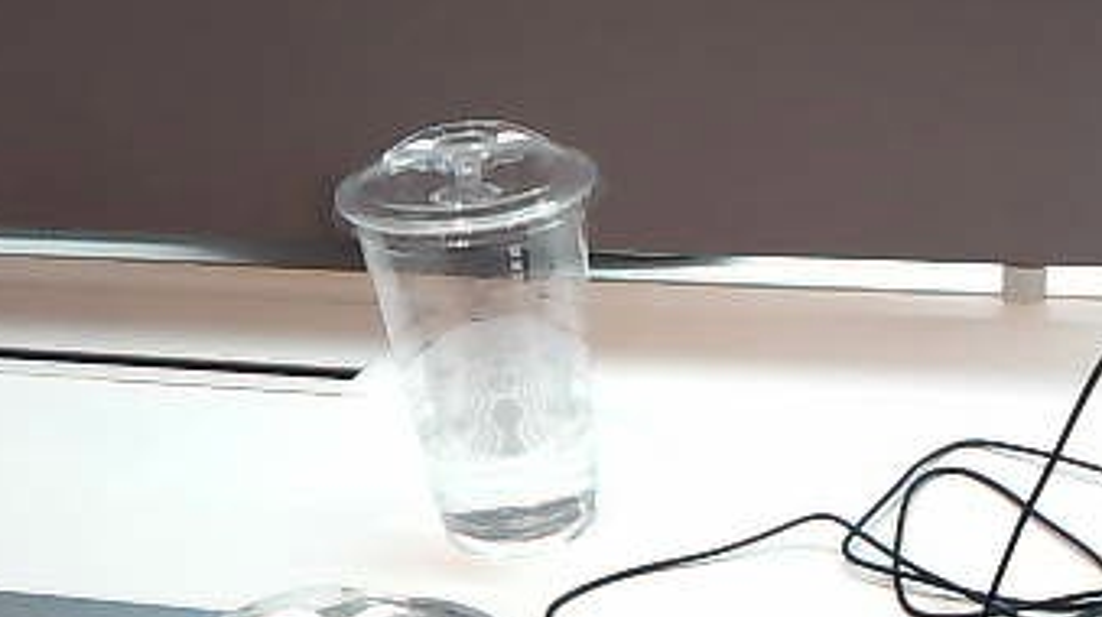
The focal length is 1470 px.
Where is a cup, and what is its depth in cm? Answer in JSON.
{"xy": [463, 219], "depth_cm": 50.6}
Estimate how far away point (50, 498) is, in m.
0.647
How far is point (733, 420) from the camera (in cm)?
67.0
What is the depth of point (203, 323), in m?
0.812
